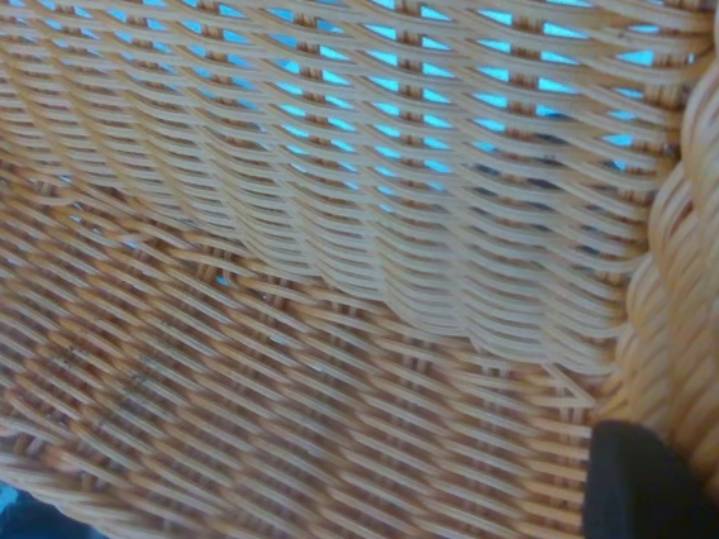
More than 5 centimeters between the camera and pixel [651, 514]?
yep

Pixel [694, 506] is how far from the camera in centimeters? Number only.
9.6

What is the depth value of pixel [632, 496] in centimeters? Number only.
9.9

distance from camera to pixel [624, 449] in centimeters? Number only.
11.0

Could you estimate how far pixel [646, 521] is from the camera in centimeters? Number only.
9.3

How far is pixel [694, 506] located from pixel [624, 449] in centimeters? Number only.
1.6

